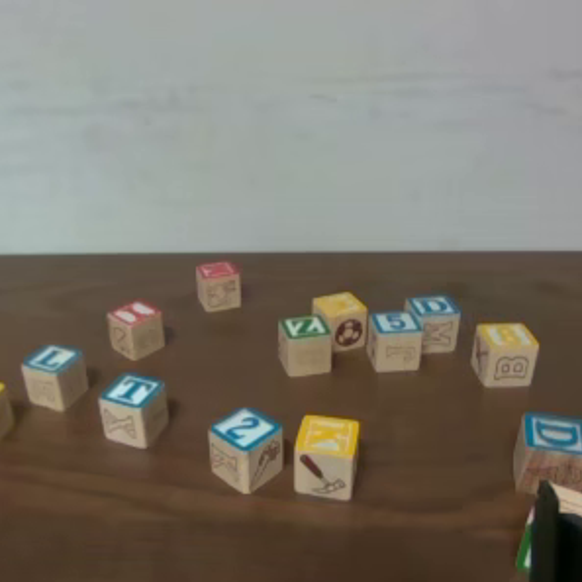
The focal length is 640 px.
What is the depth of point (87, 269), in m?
0.614
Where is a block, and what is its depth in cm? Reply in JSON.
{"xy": [243, 437], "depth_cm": 33.4}
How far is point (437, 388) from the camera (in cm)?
41.0
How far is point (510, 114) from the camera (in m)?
0.534
